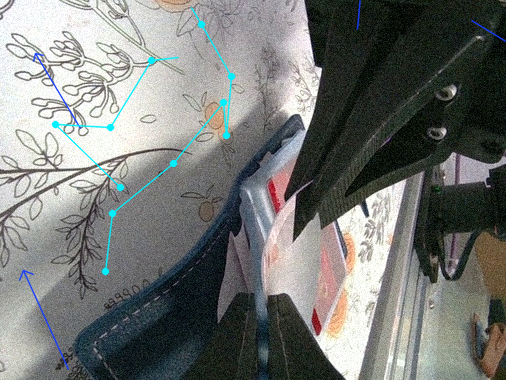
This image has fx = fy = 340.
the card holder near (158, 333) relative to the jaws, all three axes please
left: 0.031 m, down: 0.009 m, forward: 0.001 m
